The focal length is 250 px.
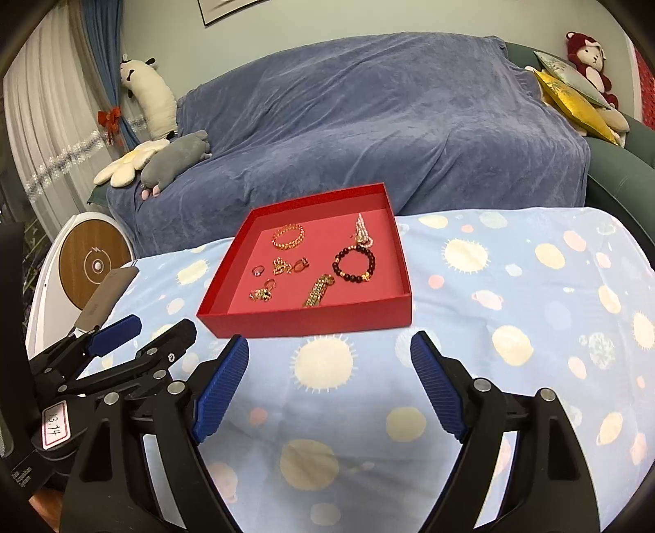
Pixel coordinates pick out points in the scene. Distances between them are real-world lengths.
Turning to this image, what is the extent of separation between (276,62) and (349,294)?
1.421 metres

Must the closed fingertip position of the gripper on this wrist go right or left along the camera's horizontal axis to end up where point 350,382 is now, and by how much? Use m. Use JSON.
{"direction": "right", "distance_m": 0.020}

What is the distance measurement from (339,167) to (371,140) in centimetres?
14.5

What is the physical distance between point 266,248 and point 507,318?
1.209ft

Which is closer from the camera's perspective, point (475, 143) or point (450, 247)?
point (450, 247)

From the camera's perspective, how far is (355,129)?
2.818 feet

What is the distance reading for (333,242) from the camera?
1.268 ft

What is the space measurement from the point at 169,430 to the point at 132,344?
1.267 feet

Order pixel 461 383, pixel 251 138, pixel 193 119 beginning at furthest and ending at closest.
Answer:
pixel 193 119 > pixel 251 138 > pixel 461 383

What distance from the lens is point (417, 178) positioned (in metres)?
0.727

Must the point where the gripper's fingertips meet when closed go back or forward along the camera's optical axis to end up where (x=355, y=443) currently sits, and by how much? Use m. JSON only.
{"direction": "forward", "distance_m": 0.045}

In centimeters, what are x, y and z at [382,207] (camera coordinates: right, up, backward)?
(9.3, 9.9, -41.5)

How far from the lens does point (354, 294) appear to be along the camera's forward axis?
0.298 m

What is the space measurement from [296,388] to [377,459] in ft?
0.347

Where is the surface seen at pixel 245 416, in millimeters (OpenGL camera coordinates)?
(-83, -150, -210)

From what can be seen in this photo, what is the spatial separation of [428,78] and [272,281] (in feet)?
3.891

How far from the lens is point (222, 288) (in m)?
0.326

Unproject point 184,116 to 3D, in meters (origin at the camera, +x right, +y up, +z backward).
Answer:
(-0.937, 0.975, -1.237)

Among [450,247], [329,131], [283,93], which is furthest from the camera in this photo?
[283,93]

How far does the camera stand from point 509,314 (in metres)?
0.219

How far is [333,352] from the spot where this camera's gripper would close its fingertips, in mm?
131

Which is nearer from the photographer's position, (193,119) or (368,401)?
(368,401)

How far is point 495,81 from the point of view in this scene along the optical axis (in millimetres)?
777

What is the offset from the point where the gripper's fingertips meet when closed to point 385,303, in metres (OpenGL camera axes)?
(0.050, 0.003, -0.093)

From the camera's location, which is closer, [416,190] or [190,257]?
[190,257]

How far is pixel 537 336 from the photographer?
18.8cm

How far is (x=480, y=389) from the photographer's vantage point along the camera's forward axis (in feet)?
0.224
